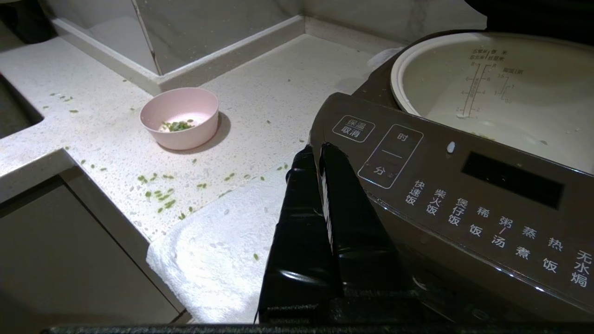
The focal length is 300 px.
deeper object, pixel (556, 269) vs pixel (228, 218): pixel (228, 218)
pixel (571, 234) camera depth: 12 cm
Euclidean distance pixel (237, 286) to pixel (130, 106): 41 cm
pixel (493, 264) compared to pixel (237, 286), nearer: pixel (493, 264)
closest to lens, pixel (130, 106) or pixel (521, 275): pixel (521, 275)
